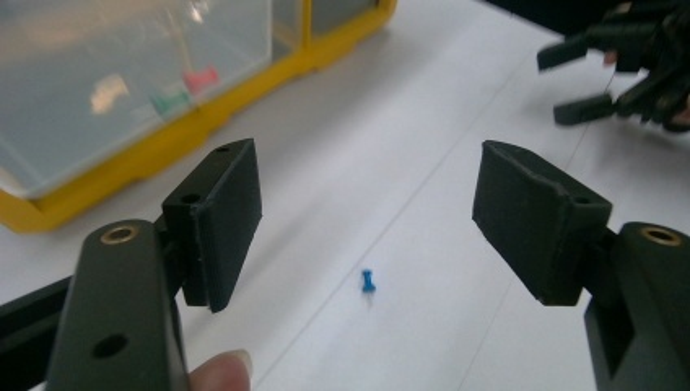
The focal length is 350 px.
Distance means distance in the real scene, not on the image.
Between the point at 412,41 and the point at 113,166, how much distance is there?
1.092 feet

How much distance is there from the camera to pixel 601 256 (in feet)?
0.247

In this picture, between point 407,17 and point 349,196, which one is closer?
point 349,196

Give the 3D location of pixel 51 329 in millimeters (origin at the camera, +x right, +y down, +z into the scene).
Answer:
(-56, 26, 67)

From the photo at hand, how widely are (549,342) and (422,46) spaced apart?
0.325 m

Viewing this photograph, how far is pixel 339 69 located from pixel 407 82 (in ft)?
0.236

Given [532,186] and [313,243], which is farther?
[313,243]

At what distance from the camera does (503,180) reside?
0.100 m

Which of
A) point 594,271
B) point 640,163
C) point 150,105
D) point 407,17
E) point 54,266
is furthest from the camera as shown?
point 407,17

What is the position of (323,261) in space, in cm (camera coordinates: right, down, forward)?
(-1.5, 4.5, 24.2)

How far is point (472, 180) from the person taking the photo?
301 mm

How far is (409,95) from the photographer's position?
0.354 m

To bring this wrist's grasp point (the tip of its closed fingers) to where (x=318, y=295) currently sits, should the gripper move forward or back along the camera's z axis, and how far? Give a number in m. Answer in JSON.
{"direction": "forward", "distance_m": 0.120}

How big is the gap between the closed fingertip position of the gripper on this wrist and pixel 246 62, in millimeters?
90

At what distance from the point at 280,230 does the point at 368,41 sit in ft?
0.841

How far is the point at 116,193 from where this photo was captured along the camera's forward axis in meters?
0.252

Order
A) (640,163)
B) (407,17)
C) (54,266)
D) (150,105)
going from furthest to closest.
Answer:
(407,17)
(640,163)
(54,266)
(150,105)

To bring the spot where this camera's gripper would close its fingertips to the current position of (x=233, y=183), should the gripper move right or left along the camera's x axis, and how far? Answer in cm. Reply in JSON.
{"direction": "left", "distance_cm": 3.4}

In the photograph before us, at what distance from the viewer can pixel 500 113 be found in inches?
14.03

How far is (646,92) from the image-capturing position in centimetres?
26.7

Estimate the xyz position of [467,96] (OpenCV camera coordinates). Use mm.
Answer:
(127, -102, 364)

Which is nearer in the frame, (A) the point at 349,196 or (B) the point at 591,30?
(A) the point at 349,196

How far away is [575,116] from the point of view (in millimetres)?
292

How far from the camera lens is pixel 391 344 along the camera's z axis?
8.51 inches

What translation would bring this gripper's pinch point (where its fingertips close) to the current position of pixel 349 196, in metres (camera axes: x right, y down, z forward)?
(-0.002, 0.005, 0.168)

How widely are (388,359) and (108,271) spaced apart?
0.183 m

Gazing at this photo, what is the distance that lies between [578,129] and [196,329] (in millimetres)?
388
